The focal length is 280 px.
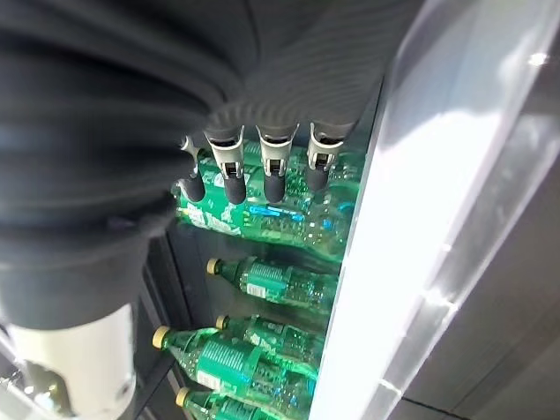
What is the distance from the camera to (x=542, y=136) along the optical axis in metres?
0.14

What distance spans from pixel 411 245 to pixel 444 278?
0.05m

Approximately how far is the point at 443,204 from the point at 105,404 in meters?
0.15

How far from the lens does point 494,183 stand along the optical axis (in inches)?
5.23

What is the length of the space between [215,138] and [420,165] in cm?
8.8

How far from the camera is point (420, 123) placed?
0.310 feet

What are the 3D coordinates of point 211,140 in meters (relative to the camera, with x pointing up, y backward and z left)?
(0.034, -0.138, 0.034)

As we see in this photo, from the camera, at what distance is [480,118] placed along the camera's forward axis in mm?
92

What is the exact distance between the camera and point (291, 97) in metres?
0.08

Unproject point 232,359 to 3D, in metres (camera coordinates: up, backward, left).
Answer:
(-0.174, -0.313, 0.055)

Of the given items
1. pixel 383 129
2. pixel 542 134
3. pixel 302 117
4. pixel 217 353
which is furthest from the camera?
pixel 217 353

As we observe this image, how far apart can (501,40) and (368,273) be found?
0.12 meters

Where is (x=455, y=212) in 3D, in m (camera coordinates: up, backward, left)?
(-0.001, -0.141, -0.086)

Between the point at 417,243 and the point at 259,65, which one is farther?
the point at 417,243

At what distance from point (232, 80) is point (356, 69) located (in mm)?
29

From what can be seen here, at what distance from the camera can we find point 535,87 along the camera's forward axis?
0.12m

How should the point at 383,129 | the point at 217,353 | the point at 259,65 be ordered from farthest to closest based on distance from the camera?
the point at 217,353 → the point at 383,129 → the point at 259,65

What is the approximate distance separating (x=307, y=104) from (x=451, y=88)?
0.05m

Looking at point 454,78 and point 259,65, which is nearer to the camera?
point 259,65

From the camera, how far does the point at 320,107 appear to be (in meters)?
0.08

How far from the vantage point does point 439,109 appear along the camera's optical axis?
0.09 meters

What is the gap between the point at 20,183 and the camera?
0.04 m

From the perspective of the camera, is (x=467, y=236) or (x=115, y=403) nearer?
(x=115, y=403)
